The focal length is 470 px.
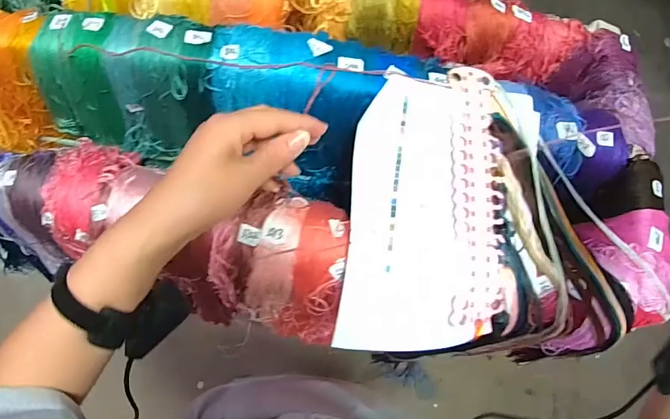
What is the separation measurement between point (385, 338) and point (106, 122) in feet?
1.533

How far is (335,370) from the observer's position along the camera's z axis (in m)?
1.421

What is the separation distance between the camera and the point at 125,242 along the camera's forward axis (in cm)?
27.8

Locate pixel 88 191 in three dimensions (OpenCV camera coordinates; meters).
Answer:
(-0.273, -0.020, 0.469)

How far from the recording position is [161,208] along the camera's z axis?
28.4cm

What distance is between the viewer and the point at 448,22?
65.0 centimetres

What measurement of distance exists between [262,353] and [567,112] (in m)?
1.183

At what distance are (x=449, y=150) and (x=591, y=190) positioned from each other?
0.897 feet

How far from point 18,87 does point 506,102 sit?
0.654 metres

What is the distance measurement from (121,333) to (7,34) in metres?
0.446

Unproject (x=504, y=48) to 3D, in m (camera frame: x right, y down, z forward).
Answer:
(0.276, -0.250, 0.674)

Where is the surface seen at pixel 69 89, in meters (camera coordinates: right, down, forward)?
(-0.345, -0.160, 0.527)

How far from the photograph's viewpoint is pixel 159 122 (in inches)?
22.64

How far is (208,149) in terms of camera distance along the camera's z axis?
0.986 feet

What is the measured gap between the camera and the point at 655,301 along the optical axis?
0.481 metres

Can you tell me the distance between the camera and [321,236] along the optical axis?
0.479 meters

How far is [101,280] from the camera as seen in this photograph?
0.279 m

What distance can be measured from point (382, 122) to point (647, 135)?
40.8 centimetres
